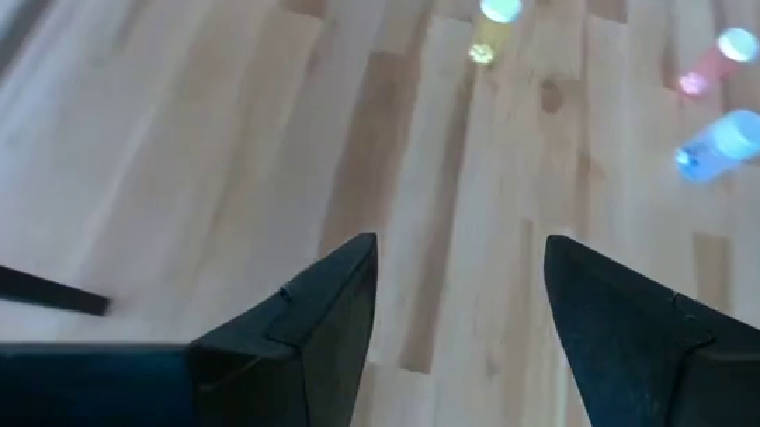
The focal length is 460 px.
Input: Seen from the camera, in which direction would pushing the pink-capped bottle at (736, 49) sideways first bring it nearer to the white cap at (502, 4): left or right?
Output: left
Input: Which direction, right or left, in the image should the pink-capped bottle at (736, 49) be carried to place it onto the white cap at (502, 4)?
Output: left
